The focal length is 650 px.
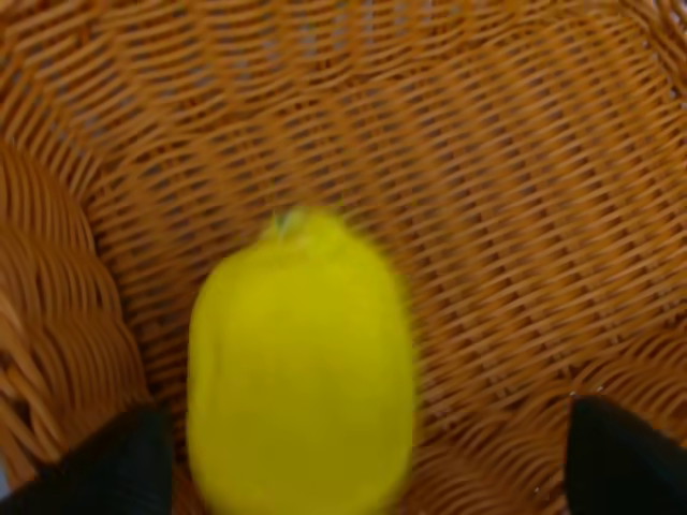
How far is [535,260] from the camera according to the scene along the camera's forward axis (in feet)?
0.801

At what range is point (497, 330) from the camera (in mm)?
234

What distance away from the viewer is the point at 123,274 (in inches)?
8.38

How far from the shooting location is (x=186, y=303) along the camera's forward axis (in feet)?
0.702

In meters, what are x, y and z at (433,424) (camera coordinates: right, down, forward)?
(0.028, 0.055, 0.221)

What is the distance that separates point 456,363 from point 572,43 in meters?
0.144

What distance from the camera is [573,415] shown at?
0.390 feet

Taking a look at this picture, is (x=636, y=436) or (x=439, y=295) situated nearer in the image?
(x=636, y=436)

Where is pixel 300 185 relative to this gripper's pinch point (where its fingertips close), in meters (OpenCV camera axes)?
(-0.021, -0.058, 0.109)

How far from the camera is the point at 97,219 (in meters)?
0.215

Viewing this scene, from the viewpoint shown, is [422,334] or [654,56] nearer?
[422,334]

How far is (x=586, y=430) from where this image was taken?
113mm

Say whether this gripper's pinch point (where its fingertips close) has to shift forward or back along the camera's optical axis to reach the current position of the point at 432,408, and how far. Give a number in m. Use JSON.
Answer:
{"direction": "forward", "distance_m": 0.098}

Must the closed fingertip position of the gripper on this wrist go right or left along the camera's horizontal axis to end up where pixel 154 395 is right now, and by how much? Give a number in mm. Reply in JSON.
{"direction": "left", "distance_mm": 64}

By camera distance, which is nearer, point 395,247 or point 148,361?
point 148,361

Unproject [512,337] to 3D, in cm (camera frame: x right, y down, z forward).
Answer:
(5.8, 2.7, 23.4)

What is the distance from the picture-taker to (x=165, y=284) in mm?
214

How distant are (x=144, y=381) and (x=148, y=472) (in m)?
0.092

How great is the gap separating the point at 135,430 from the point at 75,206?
12.4cm

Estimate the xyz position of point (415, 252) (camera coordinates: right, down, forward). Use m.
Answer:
(0.024, -0.003, 0.236)

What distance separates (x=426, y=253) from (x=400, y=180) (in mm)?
29

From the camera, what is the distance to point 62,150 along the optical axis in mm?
208

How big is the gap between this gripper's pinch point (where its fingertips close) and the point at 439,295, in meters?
0.115

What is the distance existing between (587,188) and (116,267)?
0.582ft

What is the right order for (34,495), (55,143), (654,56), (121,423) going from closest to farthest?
(34,495)
(121,423)
(55,143)
(654,56)

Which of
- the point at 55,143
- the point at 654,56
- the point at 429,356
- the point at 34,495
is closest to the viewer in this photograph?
the point at 34,495

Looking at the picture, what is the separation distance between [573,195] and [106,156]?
172mm
